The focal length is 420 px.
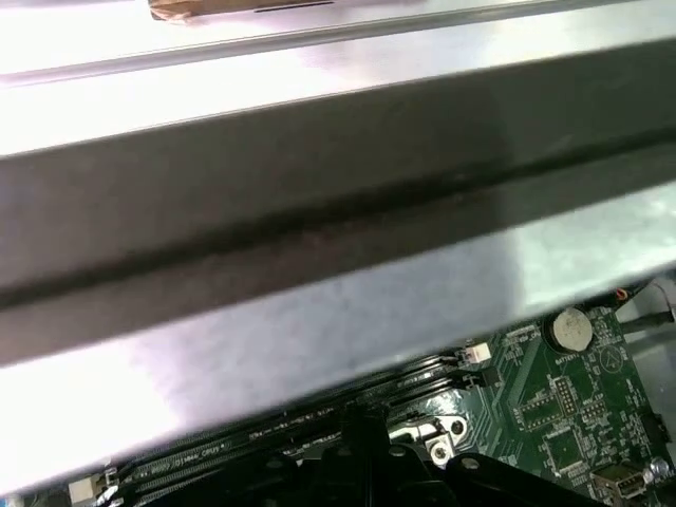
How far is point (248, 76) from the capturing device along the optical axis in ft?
0.701

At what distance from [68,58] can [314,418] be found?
20.5 centimetres

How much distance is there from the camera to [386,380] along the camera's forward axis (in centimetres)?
17.5

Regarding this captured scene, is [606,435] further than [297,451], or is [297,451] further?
[606,435]

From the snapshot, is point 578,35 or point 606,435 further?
point 578,35

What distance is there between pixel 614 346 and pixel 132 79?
267mm

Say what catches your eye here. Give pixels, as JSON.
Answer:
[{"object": "open case wall", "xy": [318, 211]}]

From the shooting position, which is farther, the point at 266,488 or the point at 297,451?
the point at 297,451

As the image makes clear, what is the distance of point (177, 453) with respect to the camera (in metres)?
0.157

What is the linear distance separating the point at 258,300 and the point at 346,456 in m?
0.075

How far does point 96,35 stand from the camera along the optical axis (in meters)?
0.205

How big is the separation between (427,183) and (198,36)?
0.754ft

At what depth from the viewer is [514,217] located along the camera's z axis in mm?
30

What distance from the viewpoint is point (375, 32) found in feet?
0.764

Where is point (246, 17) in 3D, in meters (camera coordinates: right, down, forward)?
(-0.048, -0.129, 0.221)

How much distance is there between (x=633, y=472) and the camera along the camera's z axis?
0.583ft

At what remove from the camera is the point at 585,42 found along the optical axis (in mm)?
256

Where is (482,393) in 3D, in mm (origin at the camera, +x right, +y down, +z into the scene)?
(64, 59, 183)
